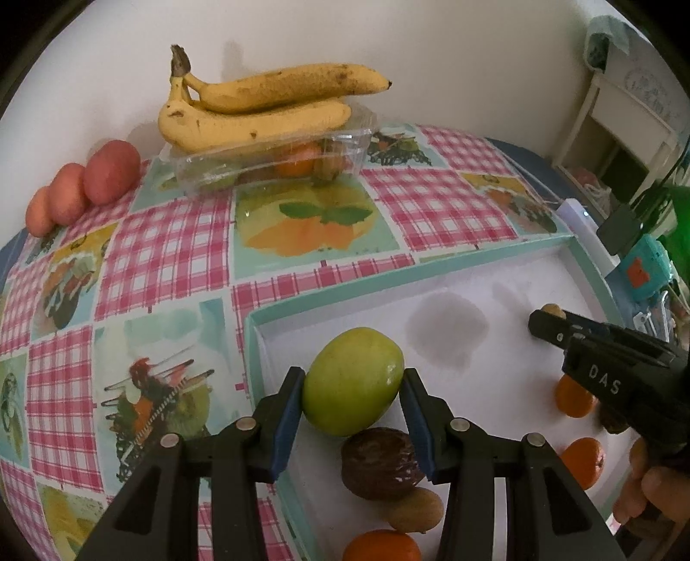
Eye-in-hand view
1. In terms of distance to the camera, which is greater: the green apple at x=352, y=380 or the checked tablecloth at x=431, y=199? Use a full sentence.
Comparing how far the green apple at x=352, y=380 and the checked tablecloth at x=431, y=199 are from the camera, the farther is the checked tablecloth.
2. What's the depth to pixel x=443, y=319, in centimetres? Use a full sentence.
The camera is separated from pixel x=443, y=319 by 15.2 cm.
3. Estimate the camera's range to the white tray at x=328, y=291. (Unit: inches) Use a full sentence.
Measured from the camera, the white tray at x=328, y=291 is 4.9 in away.
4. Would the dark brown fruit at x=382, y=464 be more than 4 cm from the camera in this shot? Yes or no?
yes
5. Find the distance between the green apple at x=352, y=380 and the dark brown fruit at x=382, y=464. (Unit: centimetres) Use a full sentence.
The straight-line distance between the green apple at x=352, y=380 and the dark brown fruit at x=382, y=464 is 3.7 cm.
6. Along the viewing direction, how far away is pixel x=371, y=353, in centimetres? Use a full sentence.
Relative to the camera, pixel x=371, y=353 sits at a depth of 9.8 cm.
